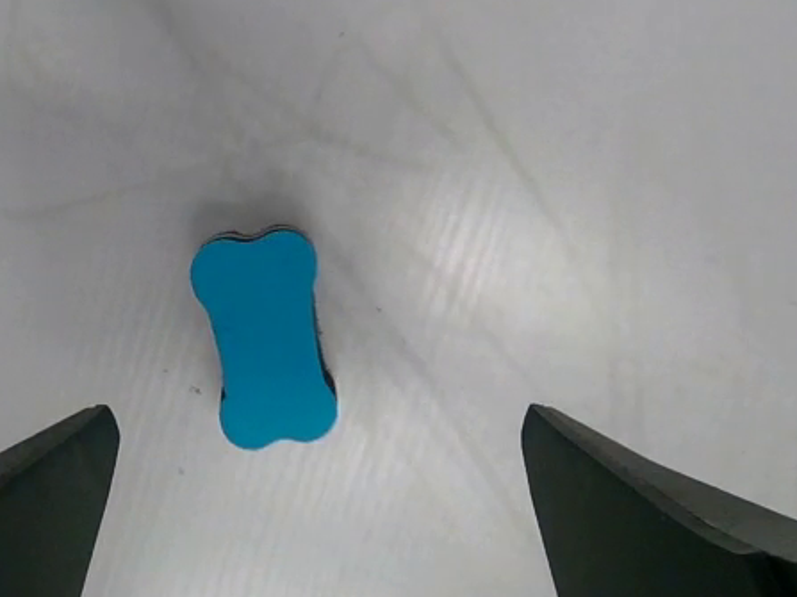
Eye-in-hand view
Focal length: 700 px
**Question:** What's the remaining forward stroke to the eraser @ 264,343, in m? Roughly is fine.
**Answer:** 0.06 metres

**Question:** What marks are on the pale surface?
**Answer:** It has faint grey streaks and smudges, along with a few small dark specks.

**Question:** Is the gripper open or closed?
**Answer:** The gripper is open, with its fingers spread apart.

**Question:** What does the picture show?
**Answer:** A blue bone-shaped object with dark layers beneath its top lies on a pale, scuffed surface, with two dark gripper fingers at the lower edges of the view.

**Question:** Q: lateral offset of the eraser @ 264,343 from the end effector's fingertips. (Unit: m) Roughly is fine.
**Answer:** 0.02 metres to the left

